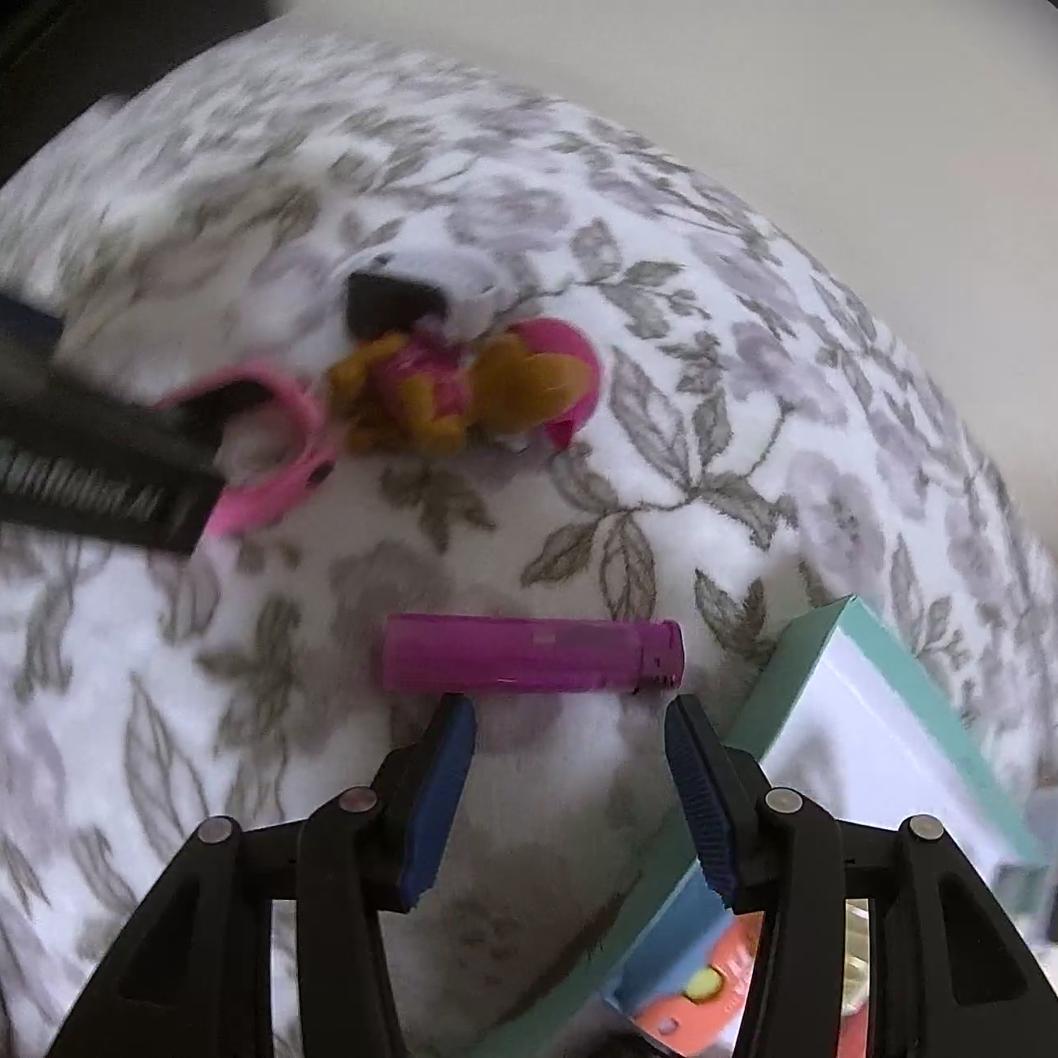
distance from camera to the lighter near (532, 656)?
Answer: About 12.2 centimetres from the camera.
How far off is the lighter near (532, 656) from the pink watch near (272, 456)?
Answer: The distance is about 9.6 centimetres.
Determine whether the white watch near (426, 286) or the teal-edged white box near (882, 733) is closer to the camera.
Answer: Pretty sure it's the white watch.
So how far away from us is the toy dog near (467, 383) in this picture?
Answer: 12.7 centimetres or so.
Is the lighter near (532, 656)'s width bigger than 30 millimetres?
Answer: No
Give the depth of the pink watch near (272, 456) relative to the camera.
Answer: About 12.7 centimetres from the camera.
